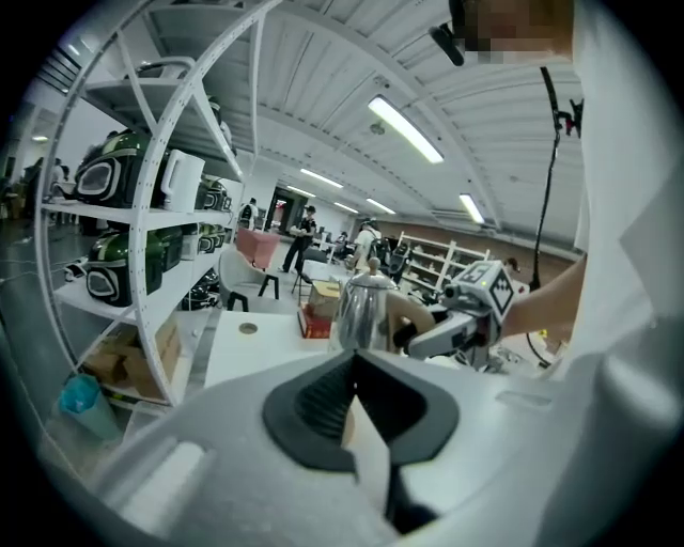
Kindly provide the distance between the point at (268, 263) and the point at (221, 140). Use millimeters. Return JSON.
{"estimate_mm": 2090}
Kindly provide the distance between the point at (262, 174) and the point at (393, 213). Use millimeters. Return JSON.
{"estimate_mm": 4263}
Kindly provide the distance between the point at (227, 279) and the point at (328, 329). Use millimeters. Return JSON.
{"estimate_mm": 832}
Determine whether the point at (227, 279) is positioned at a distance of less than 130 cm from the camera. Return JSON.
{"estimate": true}
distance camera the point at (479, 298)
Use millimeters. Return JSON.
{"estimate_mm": 189}
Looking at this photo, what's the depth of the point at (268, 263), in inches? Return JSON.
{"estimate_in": 97.0}
